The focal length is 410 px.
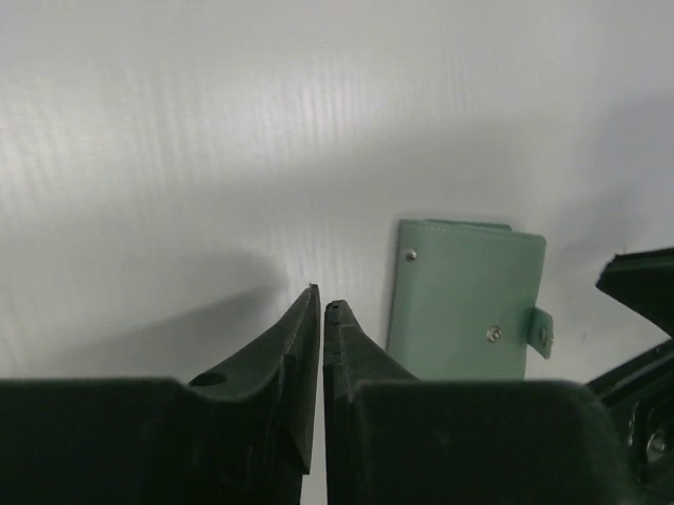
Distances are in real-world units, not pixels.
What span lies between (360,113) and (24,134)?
122 millimetres

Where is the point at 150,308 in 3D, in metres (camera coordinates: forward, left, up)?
(0.151, 0.070, -0.019)

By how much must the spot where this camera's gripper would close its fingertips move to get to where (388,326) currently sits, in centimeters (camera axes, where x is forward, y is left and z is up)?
(5.2, -3.0, -1.5)

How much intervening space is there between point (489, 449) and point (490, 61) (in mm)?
220

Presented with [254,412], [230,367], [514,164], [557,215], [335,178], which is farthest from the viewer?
[557,215]

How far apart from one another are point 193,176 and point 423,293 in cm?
11.3

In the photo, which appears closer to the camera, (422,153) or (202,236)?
(202,236)

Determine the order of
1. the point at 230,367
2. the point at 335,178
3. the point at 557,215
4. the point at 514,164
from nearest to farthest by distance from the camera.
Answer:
the point at 230,367 → the point at 335,178 → the point at 514,164 → the point at 557,215

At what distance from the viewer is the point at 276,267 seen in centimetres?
17.1

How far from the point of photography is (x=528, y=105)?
223mm

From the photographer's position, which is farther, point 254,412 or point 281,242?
point 281,242

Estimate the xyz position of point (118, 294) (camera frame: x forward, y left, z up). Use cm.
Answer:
(14.6, 7.9, -1.3)

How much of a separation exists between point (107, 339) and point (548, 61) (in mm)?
255

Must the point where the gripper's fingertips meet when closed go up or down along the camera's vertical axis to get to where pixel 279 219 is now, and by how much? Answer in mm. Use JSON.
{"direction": "up", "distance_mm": 34}

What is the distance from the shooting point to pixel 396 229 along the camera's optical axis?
0.195m

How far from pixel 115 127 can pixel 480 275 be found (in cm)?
16.7

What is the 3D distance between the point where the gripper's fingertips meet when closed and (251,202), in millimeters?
51

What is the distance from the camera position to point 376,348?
96mm

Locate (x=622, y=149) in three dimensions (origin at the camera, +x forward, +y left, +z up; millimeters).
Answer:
(267, -186, 71)

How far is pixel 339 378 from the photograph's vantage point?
0.262ft

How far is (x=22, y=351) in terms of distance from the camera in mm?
135

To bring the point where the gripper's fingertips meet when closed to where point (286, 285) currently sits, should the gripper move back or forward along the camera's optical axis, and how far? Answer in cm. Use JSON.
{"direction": "forward", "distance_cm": 2.5}

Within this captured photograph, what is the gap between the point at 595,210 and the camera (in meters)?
0.262

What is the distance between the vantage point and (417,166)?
196 mm

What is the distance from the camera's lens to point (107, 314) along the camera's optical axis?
0.476 feet

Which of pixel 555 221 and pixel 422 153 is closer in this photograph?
pixel 422 153

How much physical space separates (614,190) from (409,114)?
0.557 feet
